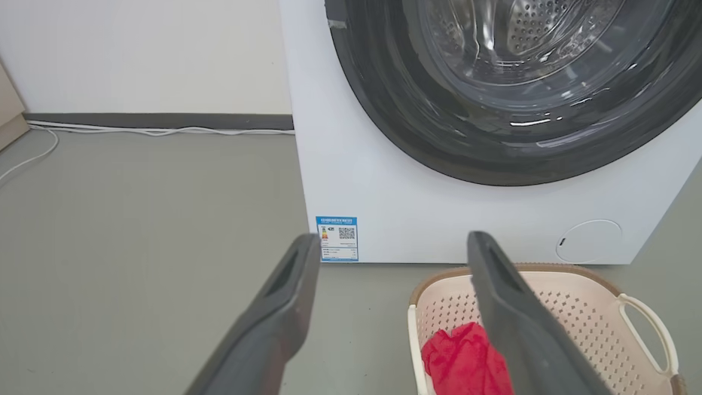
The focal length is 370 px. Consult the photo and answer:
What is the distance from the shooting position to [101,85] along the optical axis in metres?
1.148

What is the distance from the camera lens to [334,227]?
630 mm

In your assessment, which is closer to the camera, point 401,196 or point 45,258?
point 401,196

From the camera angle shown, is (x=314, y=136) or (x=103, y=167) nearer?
(x=314, y=136)

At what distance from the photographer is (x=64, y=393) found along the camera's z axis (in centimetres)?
56.1

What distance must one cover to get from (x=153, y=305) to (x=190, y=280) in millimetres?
69

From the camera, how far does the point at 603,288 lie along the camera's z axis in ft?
1.546

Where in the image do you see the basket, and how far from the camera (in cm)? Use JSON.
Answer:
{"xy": [596, 320], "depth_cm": 48.1}

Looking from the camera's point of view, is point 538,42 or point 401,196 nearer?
point 538,42

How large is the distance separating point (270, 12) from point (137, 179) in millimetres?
539

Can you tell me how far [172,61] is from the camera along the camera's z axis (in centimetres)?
107.9

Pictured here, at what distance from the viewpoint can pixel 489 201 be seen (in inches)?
22.09

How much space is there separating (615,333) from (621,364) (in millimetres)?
39

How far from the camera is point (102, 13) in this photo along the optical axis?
1001 millimetres

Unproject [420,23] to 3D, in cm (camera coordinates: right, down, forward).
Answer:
(8.1, -20.4, 41.6)

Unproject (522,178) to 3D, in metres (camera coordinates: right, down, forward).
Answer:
(0.247, -0.028, 0.504)

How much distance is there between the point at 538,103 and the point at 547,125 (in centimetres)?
3.2

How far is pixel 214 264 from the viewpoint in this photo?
0.739m
